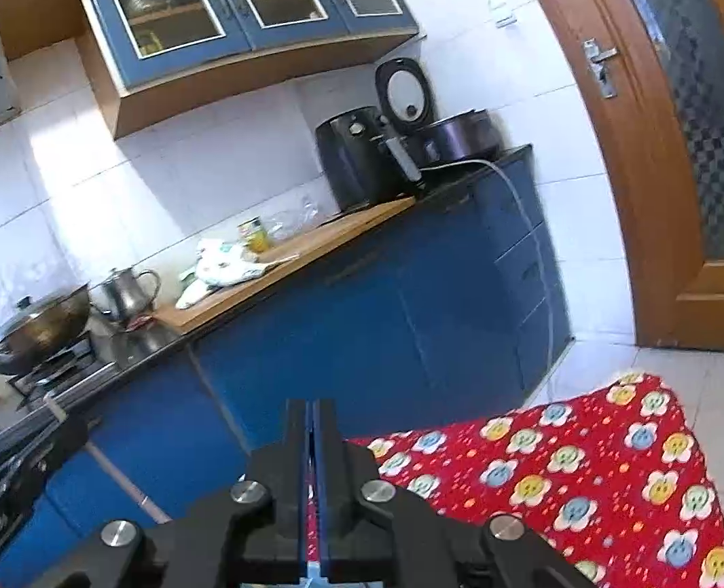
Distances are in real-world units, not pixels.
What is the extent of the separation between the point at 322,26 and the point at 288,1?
13.2 centimetres

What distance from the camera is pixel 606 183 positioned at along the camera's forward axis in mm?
1163

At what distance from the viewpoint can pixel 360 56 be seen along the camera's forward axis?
139.1 cm

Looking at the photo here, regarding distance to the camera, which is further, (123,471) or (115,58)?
(115,58)

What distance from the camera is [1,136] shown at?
2.624 feet

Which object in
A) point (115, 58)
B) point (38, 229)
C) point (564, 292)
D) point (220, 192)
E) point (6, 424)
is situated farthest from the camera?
point (564, 292)

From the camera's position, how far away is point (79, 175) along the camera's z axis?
3.142 ft

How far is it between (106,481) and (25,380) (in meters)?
0.36

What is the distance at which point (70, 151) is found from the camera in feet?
3.07

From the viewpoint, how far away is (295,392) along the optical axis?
80.9cm

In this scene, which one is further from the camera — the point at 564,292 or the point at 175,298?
the point at 564,292

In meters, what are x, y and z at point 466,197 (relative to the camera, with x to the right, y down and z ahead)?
(0.295, -0.266, 1.119)

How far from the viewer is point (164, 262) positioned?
1.11 meters

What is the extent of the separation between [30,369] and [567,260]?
5.472ft

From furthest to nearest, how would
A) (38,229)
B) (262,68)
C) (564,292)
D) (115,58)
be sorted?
(564,292) → (262,68) → (38,229) → (115,58)

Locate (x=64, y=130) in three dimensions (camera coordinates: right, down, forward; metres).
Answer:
(-0.848, -0.495, 0.919)

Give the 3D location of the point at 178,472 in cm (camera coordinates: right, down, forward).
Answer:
(-33.2, 33.3, 66.5)

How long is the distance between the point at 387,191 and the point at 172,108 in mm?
679

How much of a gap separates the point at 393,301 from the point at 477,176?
473 mm

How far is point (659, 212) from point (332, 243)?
1019mm

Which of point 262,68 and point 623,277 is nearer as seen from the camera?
point 262,68

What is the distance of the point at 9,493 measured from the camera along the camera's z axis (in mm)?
115

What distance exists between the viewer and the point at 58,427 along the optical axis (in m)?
0.17
